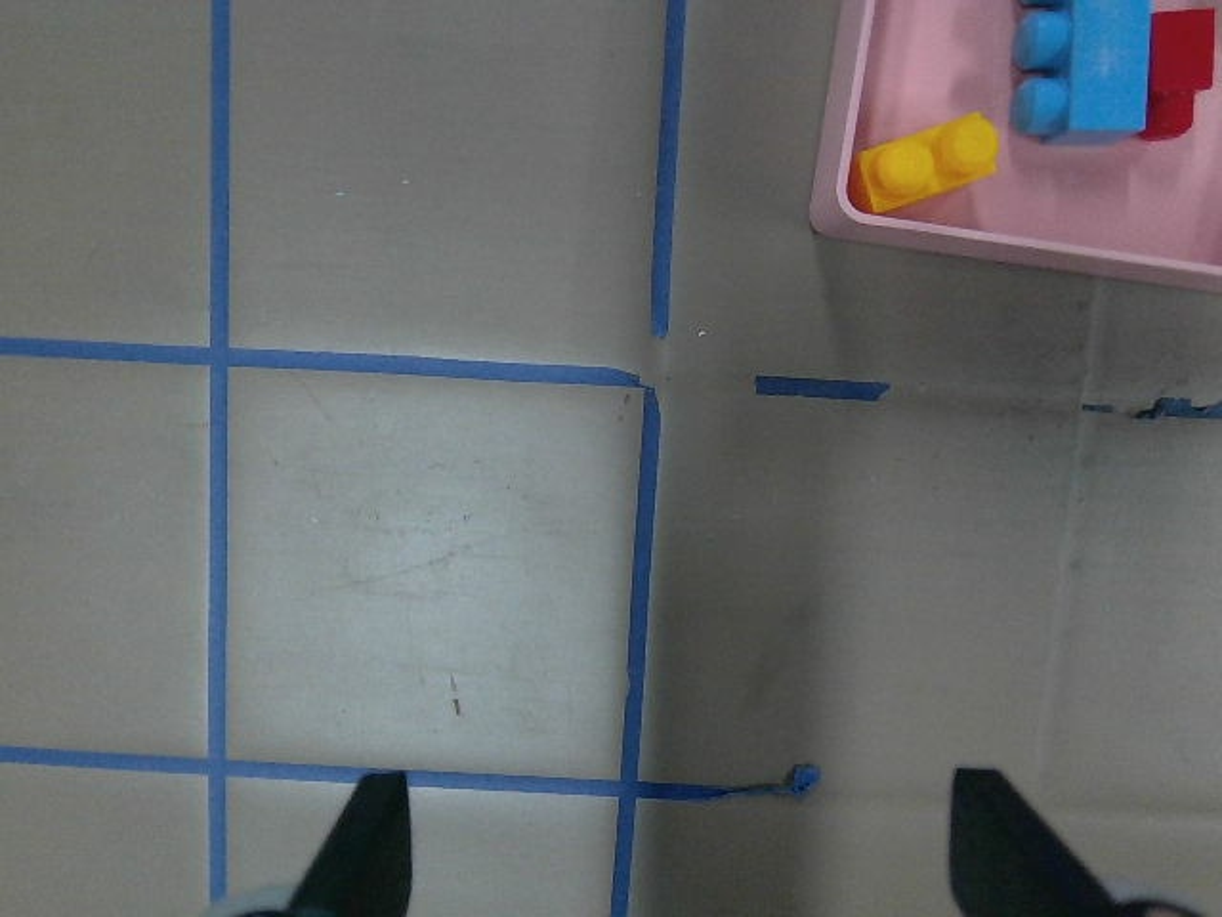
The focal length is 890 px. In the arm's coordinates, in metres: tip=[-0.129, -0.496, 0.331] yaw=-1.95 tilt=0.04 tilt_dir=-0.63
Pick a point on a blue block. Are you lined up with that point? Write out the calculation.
Blue block: pixel (1083, 48)
Going straight down, the gripper lands at: (637, 517)
Offset right in the image ≈ 0.223 m
Offset up in the image ≈ 0.233 m
Image right, in the arm's axes = (cos(yaw), sin(yaw)) = (cos(-1.95), sin(-1.95)) = (-0.370, -0.929)
Image up, in the arm's axes = (-sin(yaw), cos(yaw)) = (0.929, -0.370)
Move = offset right · image right + offset up · image up = 0.223 · (-0.370, -0.929) + 0.233 · (0.929, -0.370) = (0.134, -0.293) m
Goal = tip + move = (-0.129, -0.496) + (0.134, -0.293) = (0.005, -0.789) m
Distance to move = √(0.134² + (-0.293)²) = 0.322 m
Lined up (within 0.02 m)? 0.322 ≥ 0.02, so no
